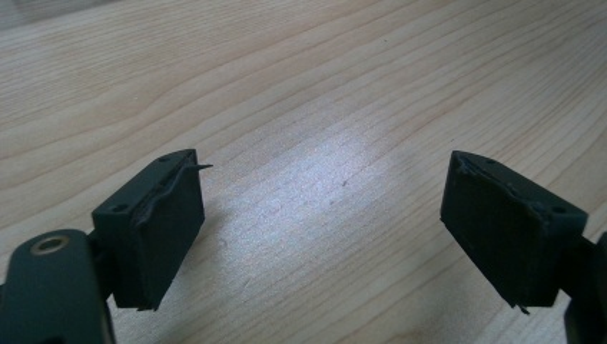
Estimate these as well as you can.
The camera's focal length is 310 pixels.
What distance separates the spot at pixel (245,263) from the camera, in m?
0.103
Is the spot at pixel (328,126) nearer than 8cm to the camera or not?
nope
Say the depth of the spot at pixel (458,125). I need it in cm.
13.8
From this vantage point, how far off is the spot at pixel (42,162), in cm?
11.2
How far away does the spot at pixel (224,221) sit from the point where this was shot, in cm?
10.9
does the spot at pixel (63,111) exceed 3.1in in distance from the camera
yep
